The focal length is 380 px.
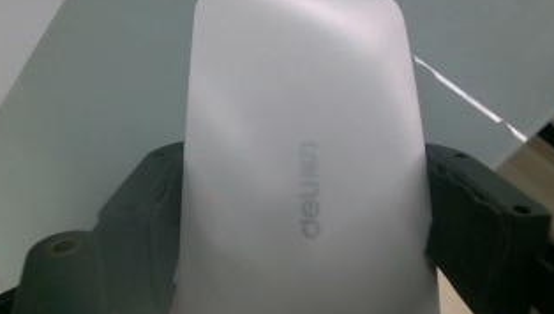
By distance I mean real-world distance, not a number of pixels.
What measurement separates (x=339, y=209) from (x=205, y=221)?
0.030 metres

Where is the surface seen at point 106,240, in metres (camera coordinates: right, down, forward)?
(-0.031, 0.015, 0.069)

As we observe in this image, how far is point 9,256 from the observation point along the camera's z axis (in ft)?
0.731

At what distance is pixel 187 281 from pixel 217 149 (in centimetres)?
3.0

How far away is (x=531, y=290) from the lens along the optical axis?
69 millimetres

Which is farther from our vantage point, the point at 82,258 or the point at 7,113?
the point at 7,113

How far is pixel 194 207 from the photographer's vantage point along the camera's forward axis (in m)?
0.088

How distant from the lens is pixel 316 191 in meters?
0.086

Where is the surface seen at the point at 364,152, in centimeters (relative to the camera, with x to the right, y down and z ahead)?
(2.0, -0.1, 8.8)

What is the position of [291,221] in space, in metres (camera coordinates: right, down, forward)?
(0.003, 0.014, 0.085)

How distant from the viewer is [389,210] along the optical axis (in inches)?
3.42

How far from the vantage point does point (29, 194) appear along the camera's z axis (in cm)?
21.6

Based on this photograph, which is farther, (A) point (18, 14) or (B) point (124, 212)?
(A) point (18, 14)

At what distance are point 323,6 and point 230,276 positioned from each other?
6.8cm

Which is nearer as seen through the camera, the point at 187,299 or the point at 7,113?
the point at 187,299

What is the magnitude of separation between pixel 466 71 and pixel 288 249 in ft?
0.304

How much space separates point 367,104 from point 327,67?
0.043 feet

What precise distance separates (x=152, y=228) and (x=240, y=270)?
0.078ft

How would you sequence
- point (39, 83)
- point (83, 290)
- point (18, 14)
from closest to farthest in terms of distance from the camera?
point (83, 290), point (39, 83), point (18, 14)

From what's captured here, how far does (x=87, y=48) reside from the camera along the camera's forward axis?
202 mm

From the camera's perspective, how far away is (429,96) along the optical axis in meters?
0.134

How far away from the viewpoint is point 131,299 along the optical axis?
0.072 meters

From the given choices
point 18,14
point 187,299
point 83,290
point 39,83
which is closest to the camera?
point 83,290
